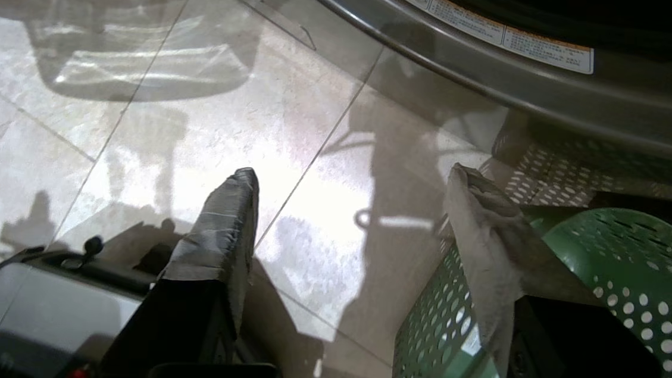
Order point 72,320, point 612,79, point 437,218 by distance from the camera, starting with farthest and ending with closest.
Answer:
point 437,218 → point 72,320 → point 612,79

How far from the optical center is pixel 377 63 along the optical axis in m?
0.496

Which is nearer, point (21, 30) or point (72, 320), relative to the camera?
point (72, 320)

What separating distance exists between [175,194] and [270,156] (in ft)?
0.638

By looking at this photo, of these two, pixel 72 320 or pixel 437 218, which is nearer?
pixel 72 320

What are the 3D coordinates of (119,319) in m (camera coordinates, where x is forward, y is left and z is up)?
(0.433, 0.253, -0.152)

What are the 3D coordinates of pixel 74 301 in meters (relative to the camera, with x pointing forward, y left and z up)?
(0.442, 0.314, -0.135)

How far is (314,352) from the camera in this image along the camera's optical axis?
2.294 ft

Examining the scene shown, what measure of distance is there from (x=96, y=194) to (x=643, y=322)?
905 millimetres

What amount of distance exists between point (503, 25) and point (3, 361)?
2.179ft

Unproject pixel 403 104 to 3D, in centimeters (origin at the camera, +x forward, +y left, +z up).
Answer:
(63.3, -10.9, 13.8)

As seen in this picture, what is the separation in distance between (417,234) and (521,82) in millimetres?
385

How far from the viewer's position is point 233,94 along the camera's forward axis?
678 mm

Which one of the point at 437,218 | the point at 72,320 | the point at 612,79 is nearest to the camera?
the point at 612,79

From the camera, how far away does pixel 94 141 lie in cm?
70.2

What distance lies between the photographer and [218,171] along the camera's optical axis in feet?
2.256

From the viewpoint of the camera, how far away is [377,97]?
2.168ft

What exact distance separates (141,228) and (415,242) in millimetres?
508

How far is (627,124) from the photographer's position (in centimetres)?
29.8

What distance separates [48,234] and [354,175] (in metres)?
0.610

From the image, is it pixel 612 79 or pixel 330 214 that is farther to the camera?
pixel 330 214

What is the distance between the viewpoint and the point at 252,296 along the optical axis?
0.697 meters

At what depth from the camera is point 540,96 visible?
1.059 ft
